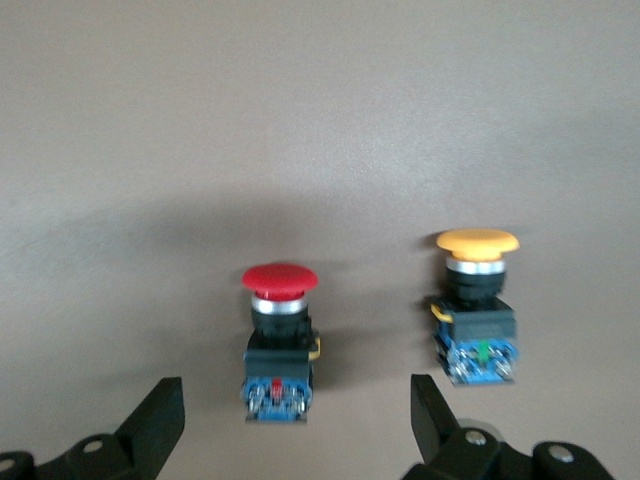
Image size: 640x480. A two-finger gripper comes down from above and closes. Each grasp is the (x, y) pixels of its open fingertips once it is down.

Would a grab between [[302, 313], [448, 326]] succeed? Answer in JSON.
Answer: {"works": false, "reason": "finger_hits_object"}

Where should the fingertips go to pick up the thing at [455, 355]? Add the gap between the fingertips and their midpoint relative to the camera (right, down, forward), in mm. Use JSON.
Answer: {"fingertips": [[409, 304], [516, 297]], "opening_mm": 60, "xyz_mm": [78, 33, 214]}

